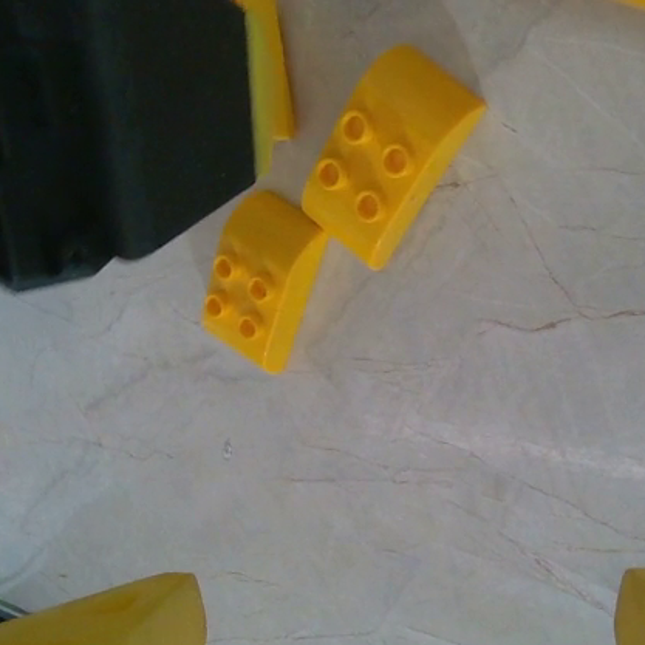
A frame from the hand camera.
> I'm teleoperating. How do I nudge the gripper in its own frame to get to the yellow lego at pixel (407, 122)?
1 millimeter right, 60 millimeters up, 119 millimeters forward.
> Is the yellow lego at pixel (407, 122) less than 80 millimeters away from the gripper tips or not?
No.
